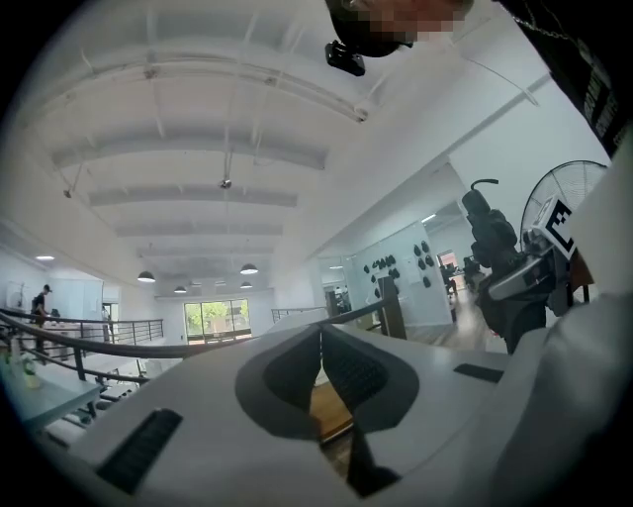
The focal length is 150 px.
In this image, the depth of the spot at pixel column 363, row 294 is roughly 4.30 meters.
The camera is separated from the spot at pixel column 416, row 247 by 2.92 meters.
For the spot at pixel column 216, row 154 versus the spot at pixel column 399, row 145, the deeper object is the spot at pixel column 216, row 154.
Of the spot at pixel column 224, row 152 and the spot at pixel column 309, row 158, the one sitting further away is the spot at pixel column 309, row 158.
